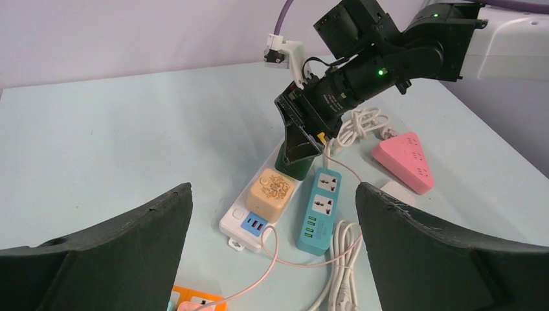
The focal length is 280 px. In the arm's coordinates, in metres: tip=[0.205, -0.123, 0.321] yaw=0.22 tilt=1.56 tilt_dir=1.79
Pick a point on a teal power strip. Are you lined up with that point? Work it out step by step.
Teal power strip: pixel (318, 207)
Spot straight below the gripper: below the picture
Offset right in the picture ≈ 0.112 m
Offset up in the picture ≈ 0.156 m
Picture right, in the arm's axes = (cos(yaw), sin(yaw)) = (cos(0.22), sin(0.22)) = (0.976, 0.218)
Picture up, in the arm's axes = (-sin(yaw), cos(yaw)) = (-0.218, 0.976)
Move = offset right * picture right + offset up * picture up = 0.112 * (0.976, 0.218) + 0.156 * (-0.218, 0.976) = (0.075, 0.177) m
New position = tip + move = (0.205, -0.123) + (0.075, 0.177) = (0.280, 0.054) m
Distance to move = sqrt(0.075^2 + 0.177^2) = 0.192 m
Lined up (within 0.02 m)? 0.192 >= 0.02, so no
